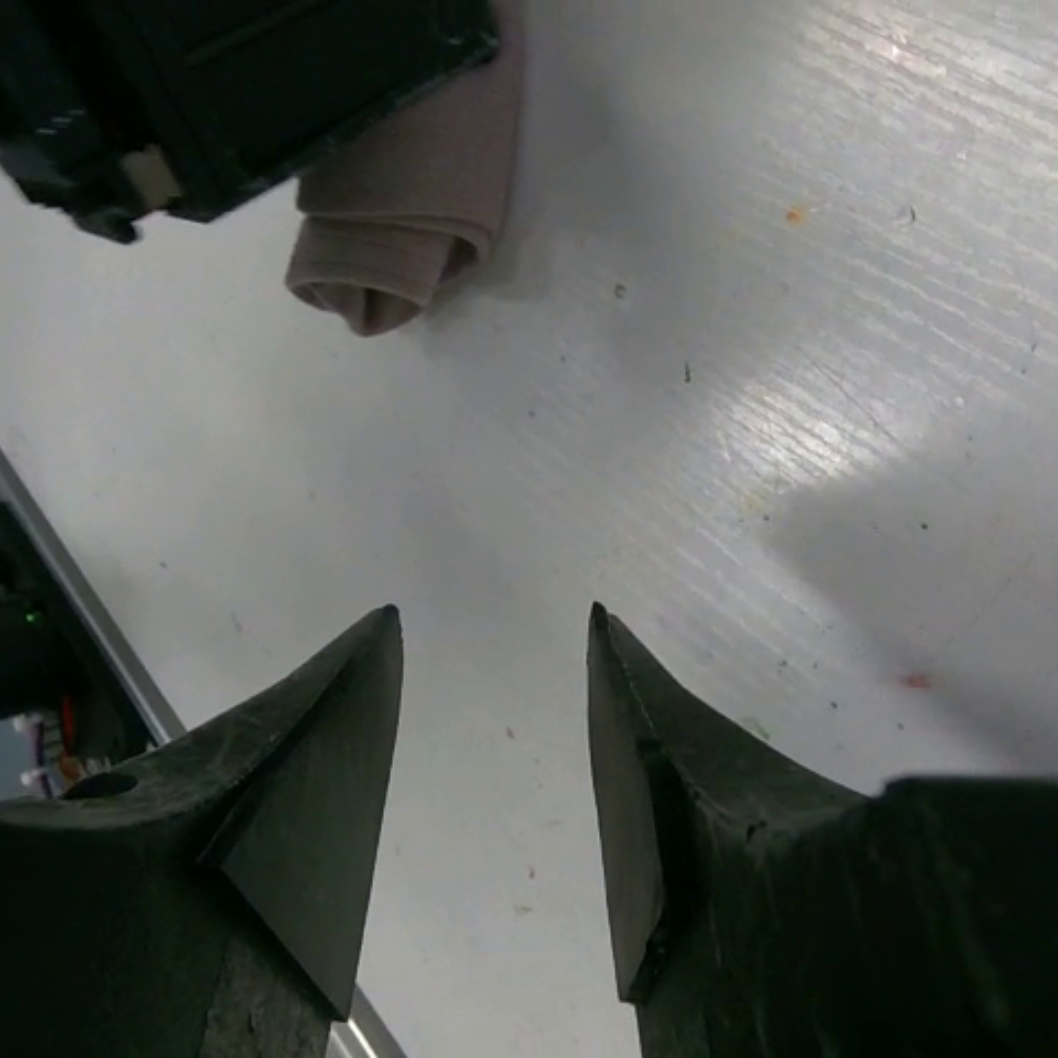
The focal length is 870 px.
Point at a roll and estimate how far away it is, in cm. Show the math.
Position in the image: (406, 208)
Opposite edges: (300, 299), (521, 106)
Span in pixels = sqrt((521 - 300)**2 + (299 - 106)**2) = 293 px
True span ~ 7.3 cm
Distance from the camera = focal length * true span / span in pixels = 870 * 7.3 / 293 = 21.7 cm
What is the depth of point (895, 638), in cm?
16.8
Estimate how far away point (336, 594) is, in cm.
29.7
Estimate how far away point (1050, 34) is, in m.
0.134
